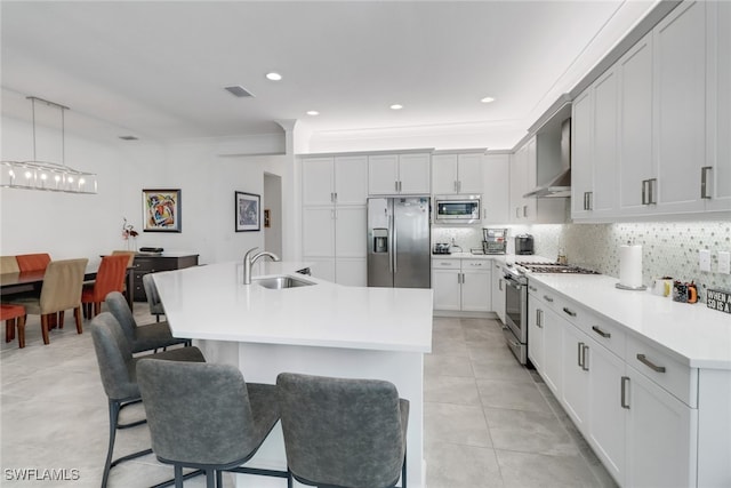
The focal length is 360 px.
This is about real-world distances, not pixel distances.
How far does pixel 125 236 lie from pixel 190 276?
14.2ft

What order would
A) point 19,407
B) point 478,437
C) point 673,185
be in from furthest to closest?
point 19,407, point 478,437, point 673,185

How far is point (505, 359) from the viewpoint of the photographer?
361 cm

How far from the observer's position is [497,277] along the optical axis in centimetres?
485

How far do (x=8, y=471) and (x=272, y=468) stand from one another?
63.3 inches

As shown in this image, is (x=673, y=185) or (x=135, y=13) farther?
(x=135, y=13)

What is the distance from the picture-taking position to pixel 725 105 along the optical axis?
1.49m

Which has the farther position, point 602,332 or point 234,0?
point 234,0

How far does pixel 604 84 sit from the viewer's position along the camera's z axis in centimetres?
253

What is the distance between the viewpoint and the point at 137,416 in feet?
8.46

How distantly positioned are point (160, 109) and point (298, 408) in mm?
4805

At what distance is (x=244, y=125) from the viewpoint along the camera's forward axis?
5305mm

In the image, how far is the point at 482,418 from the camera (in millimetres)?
2508

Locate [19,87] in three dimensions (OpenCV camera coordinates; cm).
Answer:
(-371, -168, 383)

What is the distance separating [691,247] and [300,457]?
7.93ft

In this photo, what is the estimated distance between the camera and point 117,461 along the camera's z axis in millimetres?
2012

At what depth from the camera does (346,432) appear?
1.07m

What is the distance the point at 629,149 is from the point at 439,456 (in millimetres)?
2212

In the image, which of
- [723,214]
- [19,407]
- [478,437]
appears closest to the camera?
[723,214]

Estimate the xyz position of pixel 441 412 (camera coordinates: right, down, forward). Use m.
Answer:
(0.55, 1.22, 2.60)

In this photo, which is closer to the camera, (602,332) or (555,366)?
(602,332)

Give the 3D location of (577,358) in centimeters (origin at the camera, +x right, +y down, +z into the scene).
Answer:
(130, 70, 218)

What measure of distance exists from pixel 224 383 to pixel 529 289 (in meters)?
2.86
